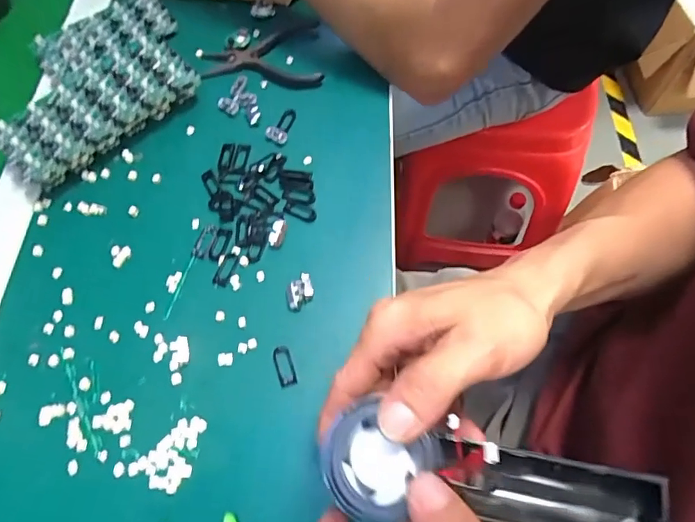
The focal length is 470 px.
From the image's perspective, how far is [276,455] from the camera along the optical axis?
30.1 cm

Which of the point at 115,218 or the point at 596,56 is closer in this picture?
the point at 115,218

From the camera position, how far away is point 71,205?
389mm

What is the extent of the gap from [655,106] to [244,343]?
1328 millimetres

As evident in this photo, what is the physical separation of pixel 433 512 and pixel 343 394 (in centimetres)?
7.8

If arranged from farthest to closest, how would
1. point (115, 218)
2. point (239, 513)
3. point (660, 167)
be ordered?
point (115, 218)
point (660, 167)
point (239, 513)

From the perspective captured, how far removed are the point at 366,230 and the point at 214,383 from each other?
0.16m

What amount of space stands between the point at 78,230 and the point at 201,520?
0.798ft

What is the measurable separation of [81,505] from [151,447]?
0.167 ft

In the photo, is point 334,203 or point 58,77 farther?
point 58,77

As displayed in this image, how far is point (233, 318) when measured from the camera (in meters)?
0.34

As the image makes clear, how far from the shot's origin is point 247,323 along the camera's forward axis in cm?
34.0

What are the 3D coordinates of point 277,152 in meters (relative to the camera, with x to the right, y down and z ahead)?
(-0.060, -0.093, 0.403)

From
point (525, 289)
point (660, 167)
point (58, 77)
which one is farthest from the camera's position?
point (58, 77)

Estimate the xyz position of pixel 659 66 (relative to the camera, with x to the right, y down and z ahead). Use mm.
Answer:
(741, -462, 1116)

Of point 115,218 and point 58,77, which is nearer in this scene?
point 115,218

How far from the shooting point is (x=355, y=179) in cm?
38.8

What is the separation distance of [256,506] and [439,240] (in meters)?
0.76

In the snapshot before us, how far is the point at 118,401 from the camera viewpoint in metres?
0.32

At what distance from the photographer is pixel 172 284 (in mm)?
358

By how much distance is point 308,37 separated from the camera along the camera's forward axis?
0.46m

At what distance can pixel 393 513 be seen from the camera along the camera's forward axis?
8.11 inches

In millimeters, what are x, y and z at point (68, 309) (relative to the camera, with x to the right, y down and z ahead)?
(-209, 36, 352)
